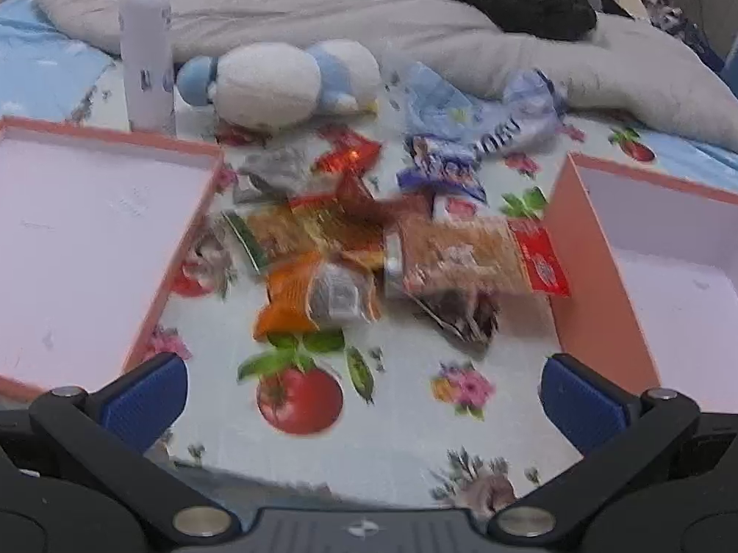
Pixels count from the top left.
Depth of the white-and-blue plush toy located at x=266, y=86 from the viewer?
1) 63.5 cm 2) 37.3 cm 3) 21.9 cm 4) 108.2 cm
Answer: 1
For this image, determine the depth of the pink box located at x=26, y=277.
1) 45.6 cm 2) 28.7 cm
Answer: 1
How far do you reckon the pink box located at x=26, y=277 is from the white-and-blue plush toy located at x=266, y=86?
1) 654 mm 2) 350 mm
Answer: 2
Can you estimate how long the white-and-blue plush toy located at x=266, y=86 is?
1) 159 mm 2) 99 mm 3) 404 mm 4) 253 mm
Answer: 4
